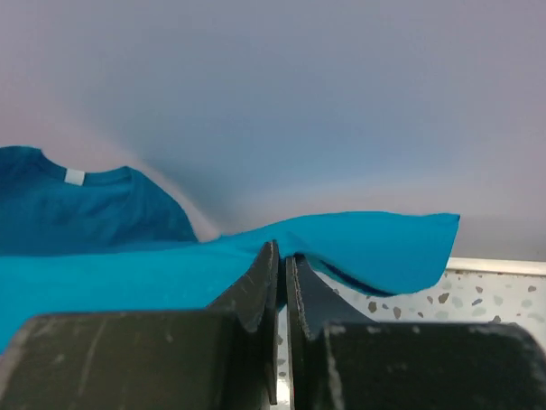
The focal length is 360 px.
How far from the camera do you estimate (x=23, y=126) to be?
61.7 centimetres

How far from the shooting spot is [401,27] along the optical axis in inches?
11.30

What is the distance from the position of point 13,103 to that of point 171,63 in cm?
33.8

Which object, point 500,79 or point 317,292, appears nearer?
point 317,292

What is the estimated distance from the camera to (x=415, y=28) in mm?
284

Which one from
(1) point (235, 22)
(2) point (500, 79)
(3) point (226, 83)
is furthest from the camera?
(3) point (226, 83)

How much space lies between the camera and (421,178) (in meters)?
0.432

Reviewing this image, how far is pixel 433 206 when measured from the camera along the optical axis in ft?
1.547

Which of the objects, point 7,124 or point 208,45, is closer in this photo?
point 208,45

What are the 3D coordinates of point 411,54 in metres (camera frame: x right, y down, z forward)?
(0.120, -0.131, 0.303)

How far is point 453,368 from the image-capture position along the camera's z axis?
1.18 inches

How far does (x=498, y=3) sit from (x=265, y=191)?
38.0 centimetres

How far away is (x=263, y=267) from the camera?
0.367ft

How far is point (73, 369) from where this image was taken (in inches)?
1.23

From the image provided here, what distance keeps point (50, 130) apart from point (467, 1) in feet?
2.027

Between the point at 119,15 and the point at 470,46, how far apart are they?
0.333m

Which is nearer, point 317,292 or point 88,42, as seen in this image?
point 317,292

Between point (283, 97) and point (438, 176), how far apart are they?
0.682 ft

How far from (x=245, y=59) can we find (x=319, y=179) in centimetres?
19.8

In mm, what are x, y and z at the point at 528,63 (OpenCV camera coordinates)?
(208, -115, 279)

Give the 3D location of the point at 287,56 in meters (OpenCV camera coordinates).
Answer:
(0.014, -0.144, 0.343)

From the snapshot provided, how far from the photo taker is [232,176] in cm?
55.5

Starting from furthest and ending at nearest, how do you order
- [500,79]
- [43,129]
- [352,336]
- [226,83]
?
1. [43,129]
2. [226,83]
3. [500,79]
4. [352,336]
